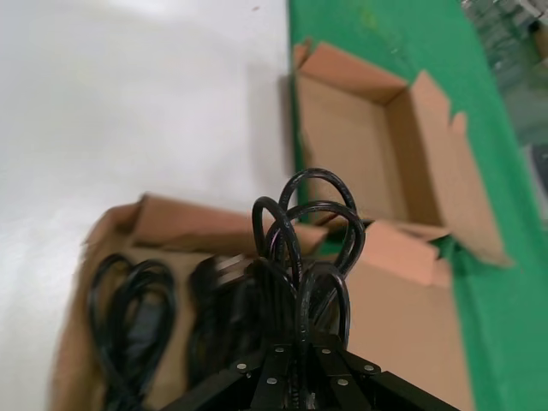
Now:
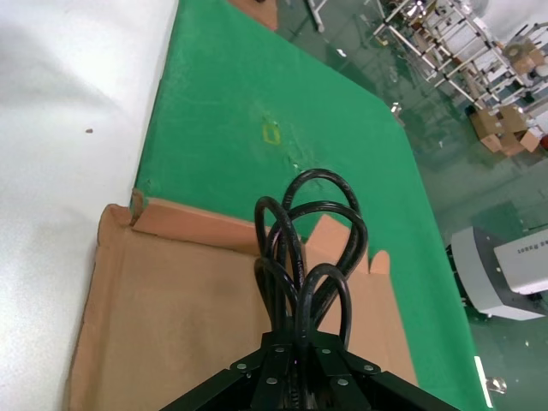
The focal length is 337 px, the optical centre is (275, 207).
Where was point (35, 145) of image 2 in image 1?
[230, 15]
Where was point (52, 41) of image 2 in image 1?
out of view
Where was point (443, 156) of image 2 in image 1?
[500, 80]
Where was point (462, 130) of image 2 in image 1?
[523, 51]
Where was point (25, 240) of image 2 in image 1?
[242, 71]
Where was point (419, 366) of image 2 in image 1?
[490, 198]
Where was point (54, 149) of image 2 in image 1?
[240, 18]
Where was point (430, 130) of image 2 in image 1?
[486, 53]
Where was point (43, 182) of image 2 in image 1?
[240, 39]
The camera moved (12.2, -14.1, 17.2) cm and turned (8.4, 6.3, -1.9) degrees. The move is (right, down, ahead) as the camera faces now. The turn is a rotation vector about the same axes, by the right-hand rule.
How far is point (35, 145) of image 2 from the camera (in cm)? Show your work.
Same point in image 1: (230, 15)
Lens distortion: small
With the camera's turn undone = (230, 15) rotated by (-8.4, -6.3, 1.9) degrees = (201, 71)
Shift in x = 201 - 35 = 166 px
Pixels from centre = 201 - 275 = -74 px
Depth = (focal length · move right - pixels from centre · move ahead) / shift = (337 · 12.2 - (-74) · 17.2) / 166 = (4111.4 - (-1272.8)) / 166 = 5384.2 / 166 = 32.4 cm
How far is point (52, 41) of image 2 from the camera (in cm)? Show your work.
Same point in image 1: out of view, so can't triangulate
Depth ≈ 38.2 cm
